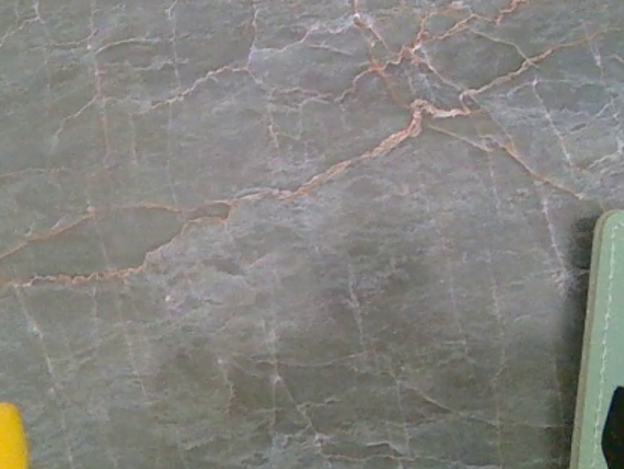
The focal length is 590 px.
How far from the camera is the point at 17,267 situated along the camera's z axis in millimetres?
156

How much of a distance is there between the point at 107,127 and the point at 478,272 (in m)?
0.103

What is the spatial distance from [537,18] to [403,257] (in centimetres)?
7.0

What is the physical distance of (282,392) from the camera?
14.8 cm

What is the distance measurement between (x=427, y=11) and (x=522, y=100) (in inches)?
1.31

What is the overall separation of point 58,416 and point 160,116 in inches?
3.21

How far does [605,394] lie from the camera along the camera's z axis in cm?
13.8

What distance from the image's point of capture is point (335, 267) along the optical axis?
0.487ft

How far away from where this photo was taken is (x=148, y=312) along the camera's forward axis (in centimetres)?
15.2

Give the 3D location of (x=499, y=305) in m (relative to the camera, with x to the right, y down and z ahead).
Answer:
(0.045, 0.017, 0.144)

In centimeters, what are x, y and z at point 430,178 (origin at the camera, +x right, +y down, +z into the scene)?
(2.9, -1.4, 14.8)

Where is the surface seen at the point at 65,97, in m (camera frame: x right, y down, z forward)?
(-0.067, -0.037, 0.158)

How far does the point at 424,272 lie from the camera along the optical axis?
0.146 meters

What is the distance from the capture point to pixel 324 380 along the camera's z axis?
14.7 cm

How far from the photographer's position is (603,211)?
0.471 feet

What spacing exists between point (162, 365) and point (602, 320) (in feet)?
0.352

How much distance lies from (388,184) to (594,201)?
0.164ft

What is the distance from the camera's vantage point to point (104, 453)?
0.496ft
